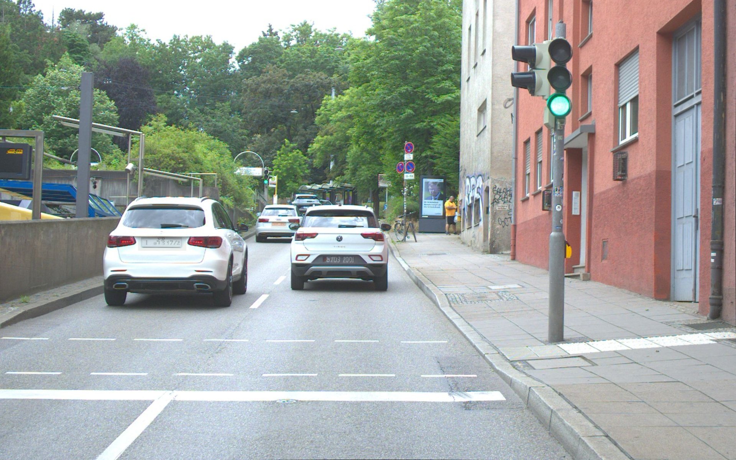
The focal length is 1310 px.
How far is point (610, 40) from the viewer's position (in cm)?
2219

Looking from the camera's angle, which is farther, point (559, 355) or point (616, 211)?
point (616, 211)

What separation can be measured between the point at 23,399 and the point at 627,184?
12.5m

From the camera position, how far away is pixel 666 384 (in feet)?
32.9

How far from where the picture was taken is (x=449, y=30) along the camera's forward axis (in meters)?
61.1

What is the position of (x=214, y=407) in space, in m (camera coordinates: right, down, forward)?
(-1.12, 1.35, 9.81)

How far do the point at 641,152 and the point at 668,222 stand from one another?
6.45 feet

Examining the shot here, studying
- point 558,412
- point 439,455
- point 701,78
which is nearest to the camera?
point 439,455

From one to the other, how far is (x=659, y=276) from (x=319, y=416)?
9.67 metres

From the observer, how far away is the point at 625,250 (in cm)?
2040

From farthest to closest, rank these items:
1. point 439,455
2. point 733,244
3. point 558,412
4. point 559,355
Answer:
1. point 733,244
2. point 559,355
3. point 558,412
4. point 439,455

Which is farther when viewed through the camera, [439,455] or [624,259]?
[624,259]

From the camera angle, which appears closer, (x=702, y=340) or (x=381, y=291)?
(x=702, y=340)

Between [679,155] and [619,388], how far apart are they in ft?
28.2

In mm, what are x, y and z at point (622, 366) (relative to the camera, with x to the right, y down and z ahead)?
(2265, 1235, 11580)

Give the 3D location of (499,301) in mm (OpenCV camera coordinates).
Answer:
(1983, 1114, 19429)

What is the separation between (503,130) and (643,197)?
1904 centimetres

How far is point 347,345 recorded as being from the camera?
1429 centimetres

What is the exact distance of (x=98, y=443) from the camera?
8367 mm

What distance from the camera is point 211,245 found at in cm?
1831

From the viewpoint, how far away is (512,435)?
28.6 feet

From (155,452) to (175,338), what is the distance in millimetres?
6861

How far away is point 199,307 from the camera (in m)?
19.2
